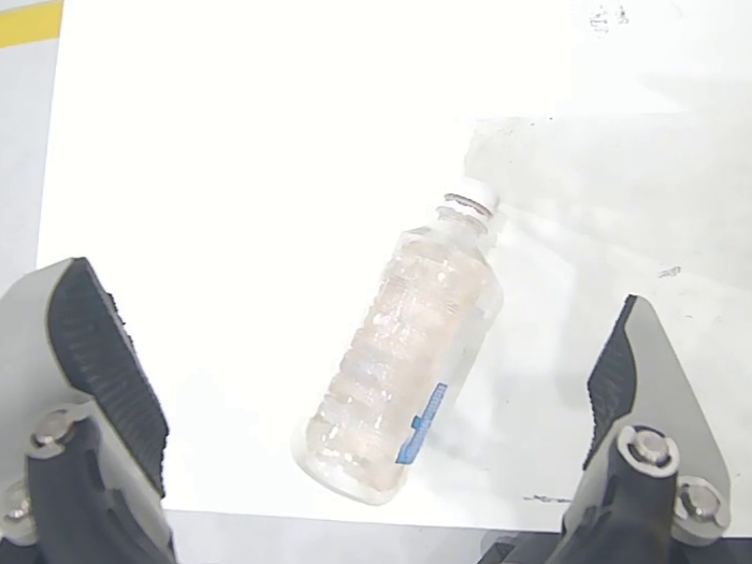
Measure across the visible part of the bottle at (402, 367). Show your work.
Real size ~ 18.8 cm
Edges: (340, 492), (491, 189)
Size in pixels = sqrt((491 - 340)**2 + (492 - 189)**2) = 339 px
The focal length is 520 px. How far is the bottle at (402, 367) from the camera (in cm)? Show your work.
Depth = focal length * real size / size in pixels = 520 * 18.8 / 339 = 28.8 cm
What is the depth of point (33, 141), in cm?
114.4
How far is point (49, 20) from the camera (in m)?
1.19
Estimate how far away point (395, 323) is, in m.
0.28
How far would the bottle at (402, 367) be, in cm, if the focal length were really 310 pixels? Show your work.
Depth = focal length * real size / size in pixels = 310 * 18.8 / 339 = 17.2 cm
